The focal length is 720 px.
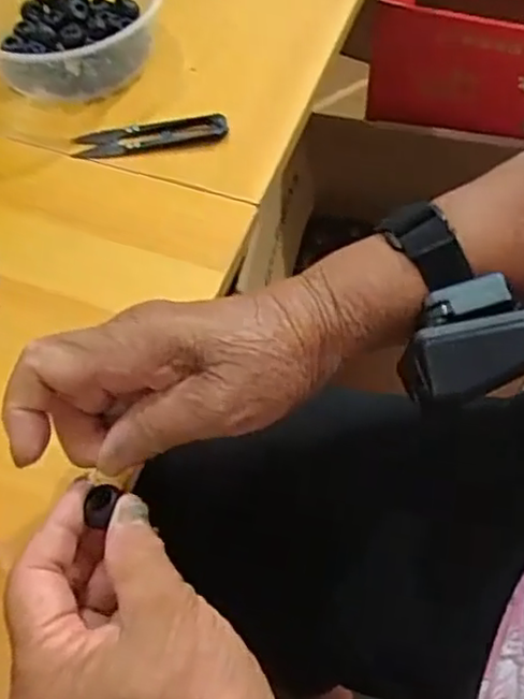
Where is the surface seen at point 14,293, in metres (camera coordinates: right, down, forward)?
(-0.145, -0.033, 0.433)

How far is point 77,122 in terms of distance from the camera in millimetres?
498

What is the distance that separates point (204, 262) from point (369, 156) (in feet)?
1.66

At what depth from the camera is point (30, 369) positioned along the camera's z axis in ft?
0.95

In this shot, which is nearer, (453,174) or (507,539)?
(507,539)

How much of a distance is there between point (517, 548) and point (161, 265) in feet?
0.84

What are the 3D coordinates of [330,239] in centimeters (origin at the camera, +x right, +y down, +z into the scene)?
(10.2, -16.3, 106.7)

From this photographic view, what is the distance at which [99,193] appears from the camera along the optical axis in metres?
0.47

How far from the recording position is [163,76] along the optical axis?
1.696 feet

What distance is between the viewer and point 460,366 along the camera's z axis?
27.7 cm

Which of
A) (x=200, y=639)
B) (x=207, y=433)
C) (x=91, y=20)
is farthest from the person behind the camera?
(x=91, y=20)

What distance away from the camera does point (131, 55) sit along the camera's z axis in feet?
1.71

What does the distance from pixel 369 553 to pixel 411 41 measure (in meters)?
0.61

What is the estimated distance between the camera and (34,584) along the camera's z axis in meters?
0.27

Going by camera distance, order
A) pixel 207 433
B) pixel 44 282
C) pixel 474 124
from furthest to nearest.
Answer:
1. pixel 474 124
2. pixel 44 282
3. pixel 207 433

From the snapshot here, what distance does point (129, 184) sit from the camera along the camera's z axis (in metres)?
0.47

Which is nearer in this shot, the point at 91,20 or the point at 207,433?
the point at 207,433

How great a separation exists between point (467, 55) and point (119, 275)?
54.2cm

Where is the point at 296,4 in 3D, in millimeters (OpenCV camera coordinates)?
(39, -378, 788)

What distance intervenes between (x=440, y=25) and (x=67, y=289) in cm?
54.7

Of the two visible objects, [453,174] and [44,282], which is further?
[453,174]

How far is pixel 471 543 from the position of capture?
38.3 centimetres

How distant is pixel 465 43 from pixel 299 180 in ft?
0.82
